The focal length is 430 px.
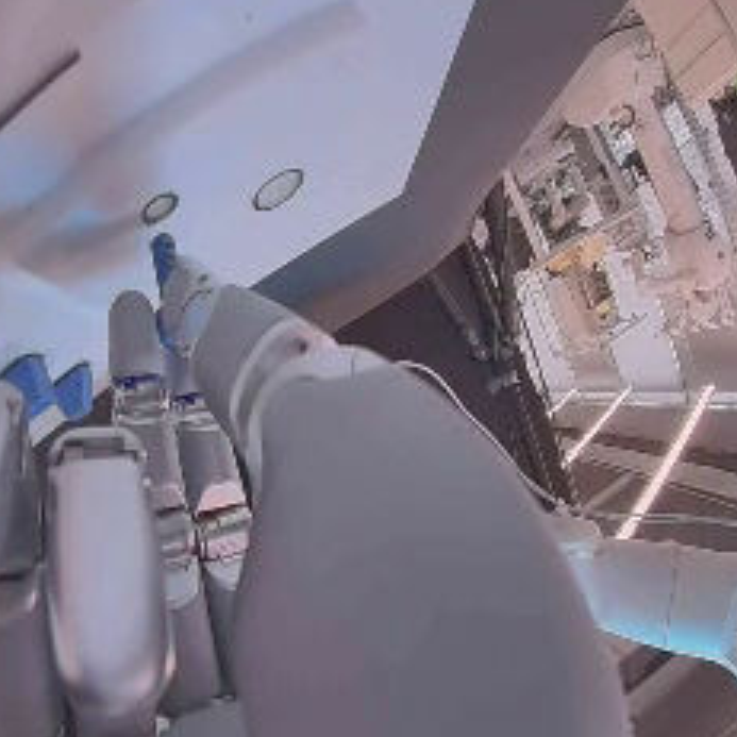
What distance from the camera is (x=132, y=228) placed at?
126 mm

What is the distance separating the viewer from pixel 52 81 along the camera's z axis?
52 millimetres

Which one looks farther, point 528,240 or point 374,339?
point 528,240

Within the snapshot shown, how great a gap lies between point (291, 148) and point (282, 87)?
33mm

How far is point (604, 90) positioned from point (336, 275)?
8.458 ft

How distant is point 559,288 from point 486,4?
3733 mm

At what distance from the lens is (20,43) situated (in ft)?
0.142

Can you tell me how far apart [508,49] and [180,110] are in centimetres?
15.6

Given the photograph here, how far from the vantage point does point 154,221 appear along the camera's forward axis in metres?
0.132

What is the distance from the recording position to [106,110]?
83mm

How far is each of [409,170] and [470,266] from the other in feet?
1.788

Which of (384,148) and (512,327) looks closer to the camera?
(384,148)

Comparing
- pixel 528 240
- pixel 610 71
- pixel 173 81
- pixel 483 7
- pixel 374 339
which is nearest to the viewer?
pixel 173 81

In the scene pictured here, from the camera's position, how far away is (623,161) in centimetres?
281.1

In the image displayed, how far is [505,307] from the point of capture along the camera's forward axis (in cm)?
70.6

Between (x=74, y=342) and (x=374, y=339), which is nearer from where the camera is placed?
(x=74, y=342)

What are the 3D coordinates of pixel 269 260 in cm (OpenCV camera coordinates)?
(-5.4, -4.9, 23.5)

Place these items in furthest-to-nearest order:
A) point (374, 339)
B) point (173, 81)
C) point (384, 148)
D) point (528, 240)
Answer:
point (528, 240) > point (374, 339) > point (384, 148) > point (173, 81)

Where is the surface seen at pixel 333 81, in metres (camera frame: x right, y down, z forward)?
(-0.009, -0.075, 0.131)

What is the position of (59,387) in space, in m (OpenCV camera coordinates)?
(-0.143, 0.004, 0.167)

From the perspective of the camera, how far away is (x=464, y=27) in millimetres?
147

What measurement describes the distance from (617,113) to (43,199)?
3012 millimetres

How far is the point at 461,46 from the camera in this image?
15.8 cm
